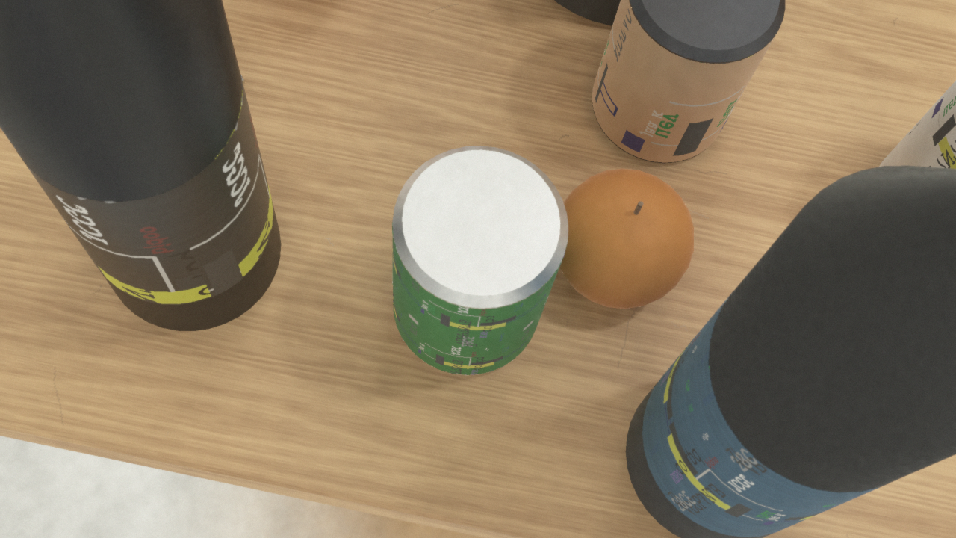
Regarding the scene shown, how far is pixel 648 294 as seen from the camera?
0.531 m

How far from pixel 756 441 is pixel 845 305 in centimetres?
8.7

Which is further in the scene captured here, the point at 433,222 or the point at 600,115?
the point at 600,115

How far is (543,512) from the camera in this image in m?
0.531

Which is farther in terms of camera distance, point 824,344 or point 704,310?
point 704,310

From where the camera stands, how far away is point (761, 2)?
0.512 meters

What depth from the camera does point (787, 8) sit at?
0.644 metres

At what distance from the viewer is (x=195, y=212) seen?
0.435 metres

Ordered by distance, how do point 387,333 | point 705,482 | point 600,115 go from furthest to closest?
point 600,115 → point 387,333 → point 705,482

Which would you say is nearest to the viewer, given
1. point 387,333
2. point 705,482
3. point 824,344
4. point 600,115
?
point 824,344

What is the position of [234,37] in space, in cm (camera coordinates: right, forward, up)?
(-13.4, 61.2, 12.7)

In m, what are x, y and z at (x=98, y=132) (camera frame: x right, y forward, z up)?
(-0.122, 0.359, 0.044)

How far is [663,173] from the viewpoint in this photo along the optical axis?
23.64 inches

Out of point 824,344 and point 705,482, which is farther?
point 705,482

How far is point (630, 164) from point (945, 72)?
0.643ft

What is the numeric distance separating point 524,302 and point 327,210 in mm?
159

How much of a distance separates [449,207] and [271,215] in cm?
10.6

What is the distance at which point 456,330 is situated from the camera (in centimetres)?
48.4

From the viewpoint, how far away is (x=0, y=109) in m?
0.355

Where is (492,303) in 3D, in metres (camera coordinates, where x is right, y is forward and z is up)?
(0.006, 0.453, -0.014)

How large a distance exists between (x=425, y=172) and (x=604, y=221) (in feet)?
0.321

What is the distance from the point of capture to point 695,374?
0.417 meters

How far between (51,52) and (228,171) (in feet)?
0.375
